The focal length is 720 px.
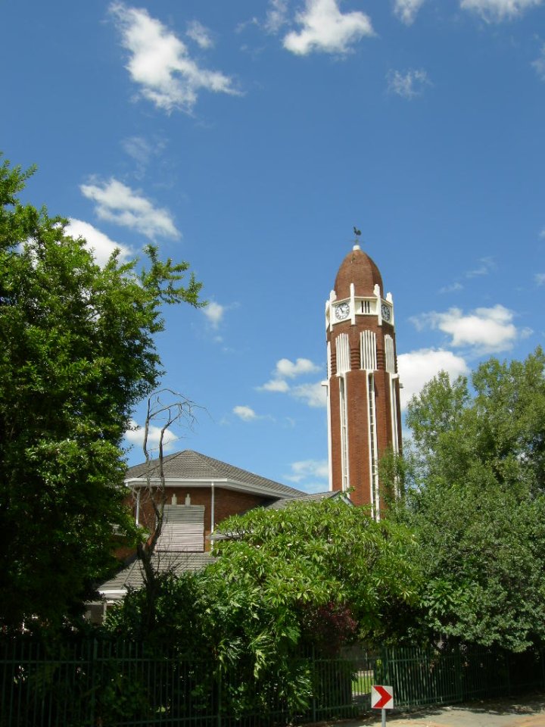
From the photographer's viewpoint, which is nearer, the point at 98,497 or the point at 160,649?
the point at 98,497

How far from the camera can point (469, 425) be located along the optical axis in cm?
2934

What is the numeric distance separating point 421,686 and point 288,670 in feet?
16.4

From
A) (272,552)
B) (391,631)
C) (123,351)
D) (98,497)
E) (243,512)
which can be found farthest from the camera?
(243,512)

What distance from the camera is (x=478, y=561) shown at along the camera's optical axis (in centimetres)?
1753

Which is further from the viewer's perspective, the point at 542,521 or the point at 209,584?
the point at 542,521

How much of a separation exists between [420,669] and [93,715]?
885 cm

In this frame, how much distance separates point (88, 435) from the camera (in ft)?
32.2

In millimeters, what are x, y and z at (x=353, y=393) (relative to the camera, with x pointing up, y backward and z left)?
(-2258, -54469, -6089)

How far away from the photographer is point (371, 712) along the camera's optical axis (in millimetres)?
16031

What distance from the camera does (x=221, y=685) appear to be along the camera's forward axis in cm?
1291

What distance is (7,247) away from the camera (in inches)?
440

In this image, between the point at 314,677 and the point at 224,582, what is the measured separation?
2.91 meters

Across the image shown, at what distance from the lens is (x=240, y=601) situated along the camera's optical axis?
13352mm

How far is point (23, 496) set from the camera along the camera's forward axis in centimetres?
941

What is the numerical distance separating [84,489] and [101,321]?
2.93 m

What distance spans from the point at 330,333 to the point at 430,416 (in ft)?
73.0

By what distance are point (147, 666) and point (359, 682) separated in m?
6.72

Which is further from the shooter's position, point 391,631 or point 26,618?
point 391,631

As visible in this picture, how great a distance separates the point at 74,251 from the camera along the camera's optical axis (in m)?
11.8

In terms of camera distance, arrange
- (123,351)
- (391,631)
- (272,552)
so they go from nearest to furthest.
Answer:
(123,351), (272,552), (391,631)

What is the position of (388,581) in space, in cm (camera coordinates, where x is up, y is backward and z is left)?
(-476, -1573, -253)

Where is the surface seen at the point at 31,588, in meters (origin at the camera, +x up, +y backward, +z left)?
(-3.03, -9.73, 3.25)
